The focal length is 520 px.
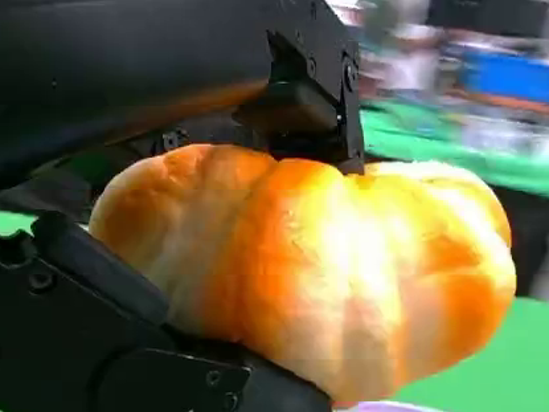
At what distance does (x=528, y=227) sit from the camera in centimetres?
92.8

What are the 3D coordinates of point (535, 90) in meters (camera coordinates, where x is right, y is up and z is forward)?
(0.486, 0.215, 0.973)

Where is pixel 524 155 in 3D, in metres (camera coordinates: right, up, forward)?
(0.460, 0.093, 0.956)

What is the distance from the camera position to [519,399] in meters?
0.339

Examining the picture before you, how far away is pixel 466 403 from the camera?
329 mm

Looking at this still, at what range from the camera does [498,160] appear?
0.918m

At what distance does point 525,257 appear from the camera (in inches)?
37.03

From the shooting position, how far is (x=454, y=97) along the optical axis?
1028 millimetres

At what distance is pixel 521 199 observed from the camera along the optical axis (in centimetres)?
91.7

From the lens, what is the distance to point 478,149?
36.76 inches

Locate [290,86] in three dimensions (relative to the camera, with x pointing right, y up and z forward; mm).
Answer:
(4, 26, 117)

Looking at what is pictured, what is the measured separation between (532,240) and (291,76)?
3.092ft

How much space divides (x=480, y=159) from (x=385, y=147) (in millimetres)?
171

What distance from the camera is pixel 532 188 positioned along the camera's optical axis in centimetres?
90.7
